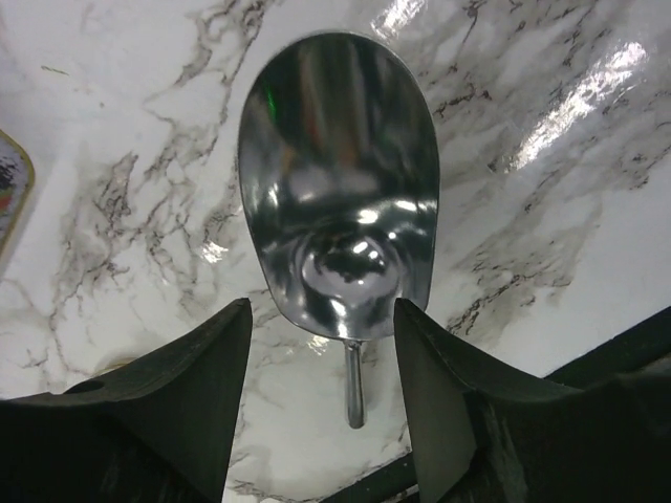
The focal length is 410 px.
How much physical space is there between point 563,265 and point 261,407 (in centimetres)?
17.4

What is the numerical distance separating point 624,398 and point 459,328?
157 millimetres

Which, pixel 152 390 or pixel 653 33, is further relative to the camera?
pixel 653 33

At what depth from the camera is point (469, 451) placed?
0.218 ft

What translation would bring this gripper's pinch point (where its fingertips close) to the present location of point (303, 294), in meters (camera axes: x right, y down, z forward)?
(-0.008, -0.003, 0.013)

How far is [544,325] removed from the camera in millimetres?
179

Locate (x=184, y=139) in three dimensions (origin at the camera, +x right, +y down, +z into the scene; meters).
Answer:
(-0.068, -0.050, 0.181)

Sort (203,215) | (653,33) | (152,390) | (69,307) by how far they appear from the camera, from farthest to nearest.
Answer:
(69,307) > (203,215) > (653,33) > (152,390)

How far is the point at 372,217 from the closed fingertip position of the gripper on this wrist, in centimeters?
3.8

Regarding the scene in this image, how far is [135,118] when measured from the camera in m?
0.182

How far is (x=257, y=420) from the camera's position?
242 millimetres

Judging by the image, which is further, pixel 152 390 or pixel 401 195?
pixel 401 195

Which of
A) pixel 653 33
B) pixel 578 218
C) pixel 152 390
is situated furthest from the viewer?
pixel 578 218

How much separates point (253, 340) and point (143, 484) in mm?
149

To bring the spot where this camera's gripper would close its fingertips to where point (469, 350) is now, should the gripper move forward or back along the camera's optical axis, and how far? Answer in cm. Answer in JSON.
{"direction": "back", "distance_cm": 5.4}

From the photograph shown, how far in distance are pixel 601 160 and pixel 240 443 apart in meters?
0.241

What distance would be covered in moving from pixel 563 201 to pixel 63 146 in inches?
8.82

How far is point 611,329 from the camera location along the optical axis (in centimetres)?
17.3

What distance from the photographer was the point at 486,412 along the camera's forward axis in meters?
0.059

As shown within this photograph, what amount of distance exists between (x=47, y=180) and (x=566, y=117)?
0.236m

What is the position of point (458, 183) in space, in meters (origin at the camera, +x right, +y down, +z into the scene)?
(0.048, -0.028, 0.163)

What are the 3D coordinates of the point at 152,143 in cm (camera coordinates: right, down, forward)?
(-8.4, -5.0, 18.4)

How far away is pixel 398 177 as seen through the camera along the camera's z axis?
0.474ft

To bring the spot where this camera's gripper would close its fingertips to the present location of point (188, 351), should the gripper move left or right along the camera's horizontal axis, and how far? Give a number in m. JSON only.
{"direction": "left", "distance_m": 0.028}

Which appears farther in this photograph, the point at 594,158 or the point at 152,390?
the point at 594,158

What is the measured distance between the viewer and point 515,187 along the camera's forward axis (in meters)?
0.159

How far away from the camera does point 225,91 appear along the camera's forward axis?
0.168m
